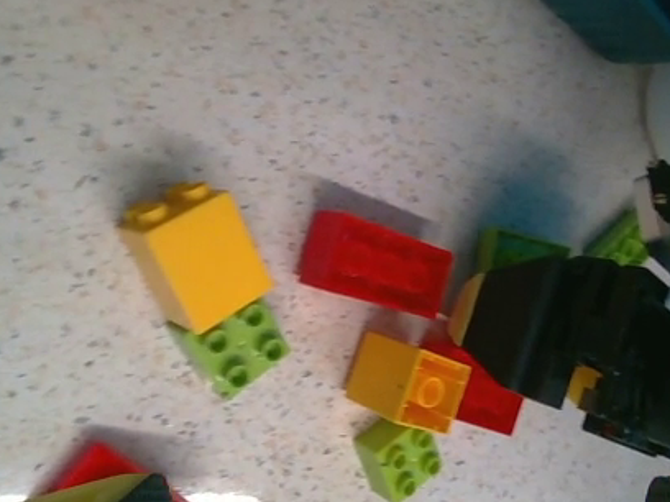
Of the spot at (x=656, y=156) and the spot at (x=7, y=146), which one is farther from the camera?
the spot at (x=656, y=156)
Of the spot at (x=179, y=115) and the spot at (x=327, y=330), which one is farther from the camera?
the spot at (x=327, y=330)
Of the spot at (x=283, y=438) and the spot at (x=56, y=61), which one is farther from the camera?
the spot at (x=283, y=438)
How far is the spot at (x=368, y=163) from where the picture was taken?
28.4 cm
